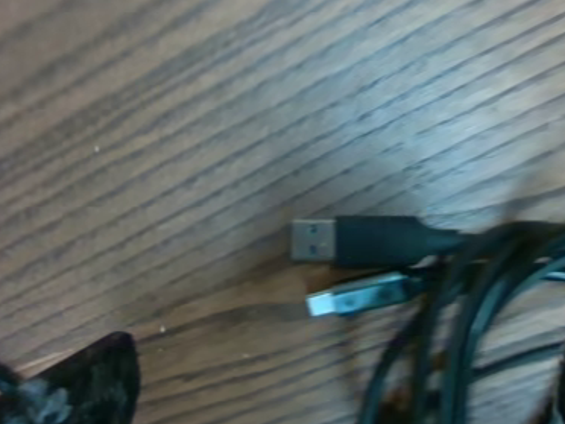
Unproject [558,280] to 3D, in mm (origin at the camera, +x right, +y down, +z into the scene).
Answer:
(79, 20, 133)

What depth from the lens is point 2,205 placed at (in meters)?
0.164

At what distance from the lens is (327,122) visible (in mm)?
149

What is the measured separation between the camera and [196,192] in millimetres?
155

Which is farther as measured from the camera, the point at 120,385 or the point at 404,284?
the point at 404,284

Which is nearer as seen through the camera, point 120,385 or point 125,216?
point 120,385

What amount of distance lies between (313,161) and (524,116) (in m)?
0.066

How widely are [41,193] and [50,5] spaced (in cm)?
5.8

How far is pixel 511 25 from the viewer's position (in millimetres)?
140

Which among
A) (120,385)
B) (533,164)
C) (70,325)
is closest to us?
(120,385)

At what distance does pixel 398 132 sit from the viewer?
0.478 feet

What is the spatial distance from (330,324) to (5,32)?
0.134m

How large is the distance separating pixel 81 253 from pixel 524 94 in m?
0.143

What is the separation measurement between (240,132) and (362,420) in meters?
0.093

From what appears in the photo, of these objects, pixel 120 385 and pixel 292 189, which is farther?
pixel 292 189

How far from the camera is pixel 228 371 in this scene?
15.4cm

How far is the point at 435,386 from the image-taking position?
0.464 ft

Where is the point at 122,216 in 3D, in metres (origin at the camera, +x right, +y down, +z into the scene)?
(-0.048, 0.001, 0.158)

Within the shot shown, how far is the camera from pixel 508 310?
141mm

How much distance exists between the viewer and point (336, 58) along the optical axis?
148 mm

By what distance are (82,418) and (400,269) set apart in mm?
90

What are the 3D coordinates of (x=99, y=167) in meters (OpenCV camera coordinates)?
(-0.055, -0.014, 0.159)

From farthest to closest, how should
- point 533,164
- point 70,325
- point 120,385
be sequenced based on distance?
1. point 70,325
2. point 533,164
3. point 120,385
